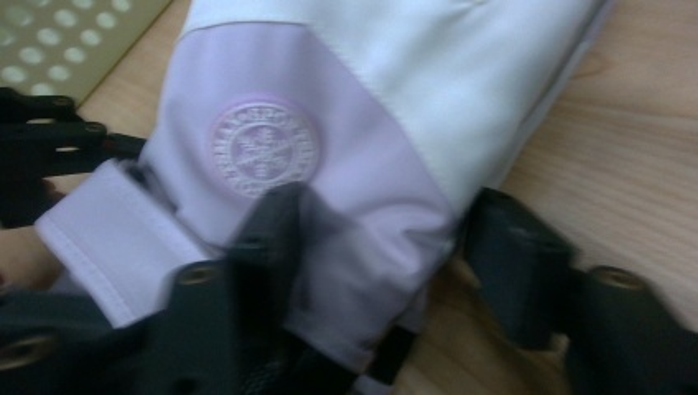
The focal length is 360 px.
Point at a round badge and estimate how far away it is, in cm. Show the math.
Position in the image: (262, 148)
Edges: (246, 104), (277, 184)
Apparent size = √((277 - 246)² + (184 - 104)²) = 86 px
True size ≈ 2.2 cm
Depth = focal length · true size / apparent size = 360 · 2.2 / 86 = 9.2 cm
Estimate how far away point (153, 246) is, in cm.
8.7
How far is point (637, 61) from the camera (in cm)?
11.9
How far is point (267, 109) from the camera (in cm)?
9.1
